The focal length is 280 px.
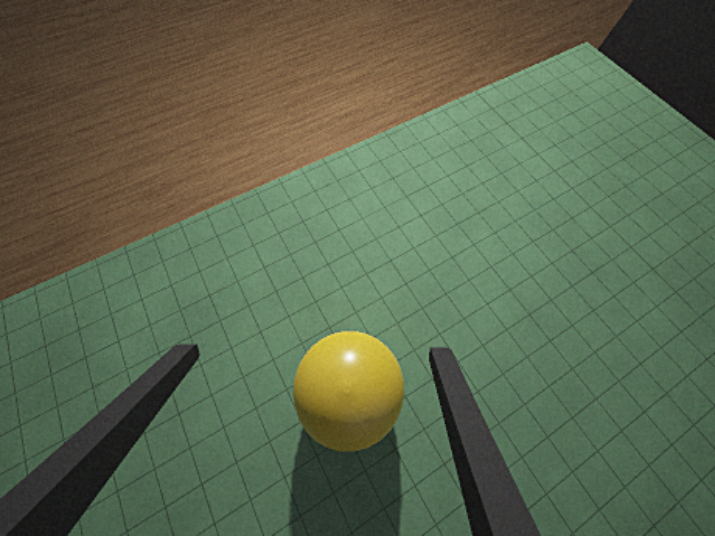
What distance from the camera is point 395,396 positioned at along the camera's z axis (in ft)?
0.504

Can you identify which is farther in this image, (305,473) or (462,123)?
(462,123)

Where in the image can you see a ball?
[348,390]

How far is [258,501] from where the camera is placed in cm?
18.2

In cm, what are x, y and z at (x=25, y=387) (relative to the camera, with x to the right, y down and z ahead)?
(-23.5, 8.5, 20.7)

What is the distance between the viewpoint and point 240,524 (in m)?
0.178

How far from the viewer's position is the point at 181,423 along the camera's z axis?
0.649ft

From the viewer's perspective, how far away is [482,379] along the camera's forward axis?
0.677ft

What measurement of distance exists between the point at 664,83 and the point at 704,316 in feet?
1.039

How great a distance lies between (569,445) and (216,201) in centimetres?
106.9

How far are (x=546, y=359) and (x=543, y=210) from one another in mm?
133

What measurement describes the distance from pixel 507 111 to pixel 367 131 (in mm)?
880

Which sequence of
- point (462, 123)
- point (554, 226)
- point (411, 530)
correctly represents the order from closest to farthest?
1. point (411, 530)
2. point (554, 226)
3. point (462, 123)

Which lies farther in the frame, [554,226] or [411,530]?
[554,226]

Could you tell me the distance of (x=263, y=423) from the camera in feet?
0.648

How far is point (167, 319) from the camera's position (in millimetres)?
223

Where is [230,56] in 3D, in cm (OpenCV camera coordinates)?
(-54.8, -91.6, 124.7)

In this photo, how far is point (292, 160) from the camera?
3.431 ft
